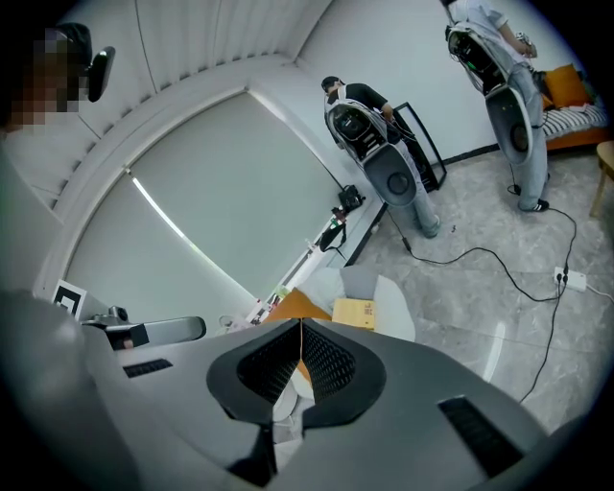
**The spot at pixel (x=356, y=194) farther than the spot at pixel (x=379, y=141) by? No need to be exact.**
Around 0.9 m

**Work out how far the spot at pixel (x=408, y=142) is from the camera's viewpoint. No need to be exact.**
Around 1.2 m

**At what distance from the camera does the spot at pixel (x=281, y=164) appear? No need to be exact.**
Around 1.6 m

**Estimate depth: the spot at pixel (x=328, y=172). No need to be exact.**
Around 1.8 m

**Depth estimate for the spot at pixel (x=263, y=138), please. No need to be exact.**
Around 1.5 m

**Give the depth of the spot at pixel (x=267, y=255) relative to the camera. No need to be exact.**
Around 1.5 m

